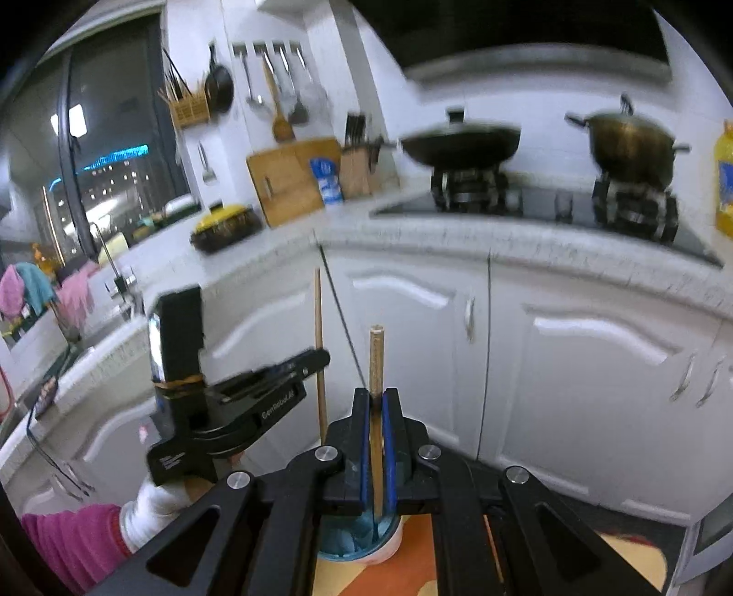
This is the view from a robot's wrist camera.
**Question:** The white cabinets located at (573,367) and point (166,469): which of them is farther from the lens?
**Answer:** white cabinets located at (573,367)

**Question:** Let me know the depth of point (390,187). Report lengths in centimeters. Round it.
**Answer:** 103

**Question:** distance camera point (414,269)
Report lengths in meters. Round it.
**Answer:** 0.56

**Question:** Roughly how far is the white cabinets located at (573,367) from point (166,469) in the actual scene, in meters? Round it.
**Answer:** 0.57

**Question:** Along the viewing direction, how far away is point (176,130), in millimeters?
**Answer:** 705

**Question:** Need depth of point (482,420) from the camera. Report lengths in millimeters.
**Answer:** 669

